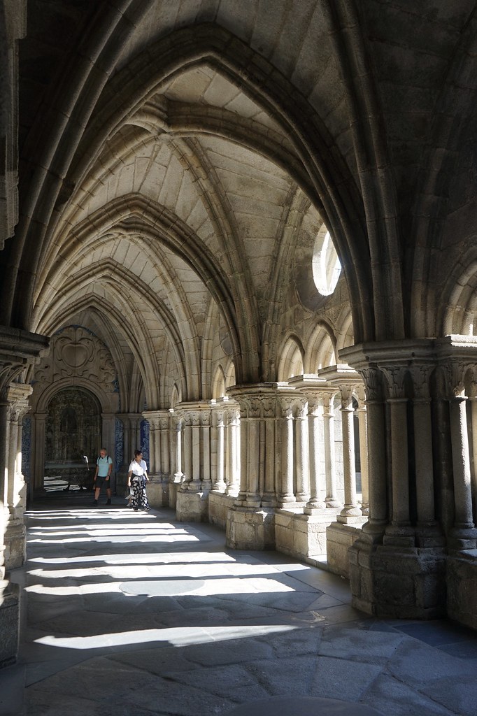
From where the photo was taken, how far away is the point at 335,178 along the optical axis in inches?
212

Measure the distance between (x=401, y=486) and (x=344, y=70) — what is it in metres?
3.22

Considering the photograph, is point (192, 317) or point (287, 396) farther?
point (192, 317)

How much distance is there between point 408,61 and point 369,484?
3.30 m

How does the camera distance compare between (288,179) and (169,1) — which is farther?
(288,179)

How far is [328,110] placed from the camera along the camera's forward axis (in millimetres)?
5359

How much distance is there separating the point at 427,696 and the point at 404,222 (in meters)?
3.43

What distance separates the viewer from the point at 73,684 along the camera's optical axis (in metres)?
3.32

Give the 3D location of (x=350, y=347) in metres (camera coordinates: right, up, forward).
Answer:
(0.93, 0.09, 5.14)

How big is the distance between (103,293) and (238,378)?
6.60 metres

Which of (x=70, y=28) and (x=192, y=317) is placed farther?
(x=192, y=317)

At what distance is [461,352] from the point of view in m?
4.69

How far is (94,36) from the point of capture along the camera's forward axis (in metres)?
4.11

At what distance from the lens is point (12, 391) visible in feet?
25.1

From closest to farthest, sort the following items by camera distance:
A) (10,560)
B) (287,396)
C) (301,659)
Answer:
(301,659)
(10,560)
(287,396)

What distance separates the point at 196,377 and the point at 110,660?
742 cm

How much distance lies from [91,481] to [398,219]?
14974mm

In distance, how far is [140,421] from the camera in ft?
56.2

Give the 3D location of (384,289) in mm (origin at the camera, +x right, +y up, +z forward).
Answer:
(1180, 558, 5027)

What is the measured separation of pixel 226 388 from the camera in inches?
380

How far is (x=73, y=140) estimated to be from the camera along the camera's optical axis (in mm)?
4359

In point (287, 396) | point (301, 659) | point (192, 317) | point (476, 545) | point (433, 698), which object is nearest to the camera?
point (433, 698)

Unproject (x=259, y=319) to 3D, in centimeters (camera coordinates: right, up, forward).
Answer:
(28, 52, 827)
